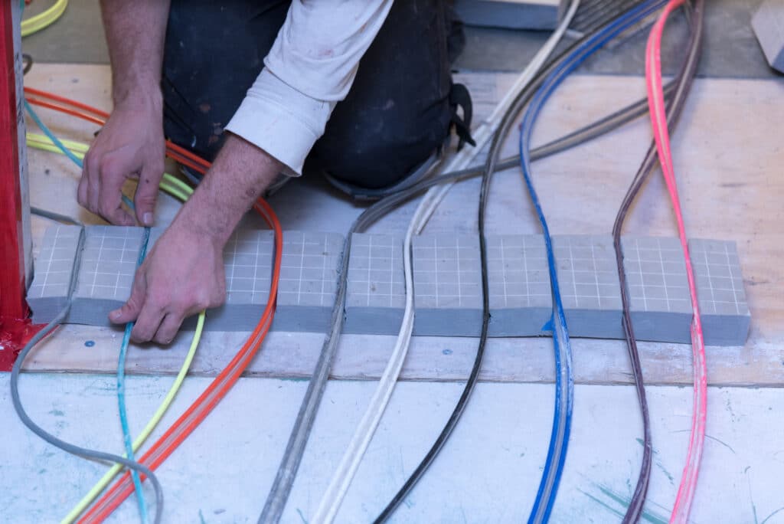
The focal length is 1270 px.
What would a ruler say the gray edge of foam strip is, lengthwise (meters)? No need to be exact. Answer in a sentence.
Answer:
From one end to the other, the gray edge of foam strip is roughly 0.8 meters.
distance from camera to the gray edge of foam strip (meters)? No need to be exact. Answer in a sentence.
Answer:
The gray edge of foam strip appears at a camera distance of 1.5 meters.
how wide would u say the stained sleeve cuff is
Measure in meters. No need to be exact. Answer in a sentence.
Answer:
The width across the stained sleeve cuff works out to 0.1 meters.
